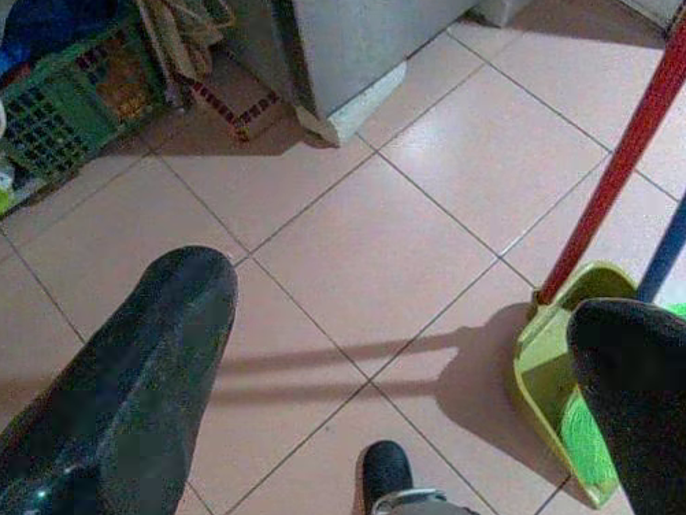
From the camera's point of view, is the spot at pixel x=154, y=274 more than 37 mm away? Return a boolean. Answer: True
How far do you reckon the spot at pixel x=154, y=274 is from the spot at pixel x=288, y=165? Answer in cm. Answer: 91.2 cm.
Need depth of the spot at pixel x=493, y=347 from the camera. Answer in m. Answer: 0.823 m.
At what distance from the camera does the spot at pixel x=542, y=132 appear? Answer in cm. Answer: 97.2 cm.
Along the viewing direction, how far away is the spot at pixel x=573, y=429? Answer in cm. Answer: 71.2 cm.
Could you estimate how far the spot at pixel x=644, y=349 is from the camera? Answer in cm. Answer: 7.8 cm.
